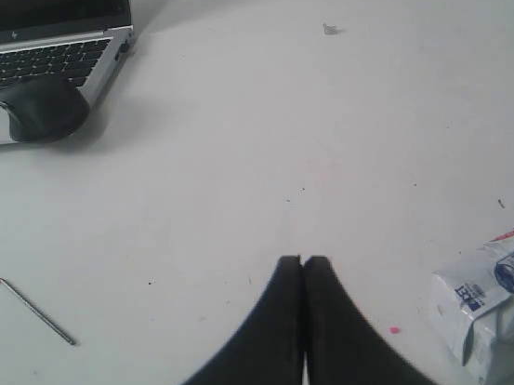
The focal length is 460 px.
In a top-bottom mirrored copy of this photo, which side shows the dark mouse, right or left? Left
Suppose a robot must pull the dark mouse, not push it, so it lines up with the image centre. Which side of the dark mouse should the gripper hold, right or left? Right
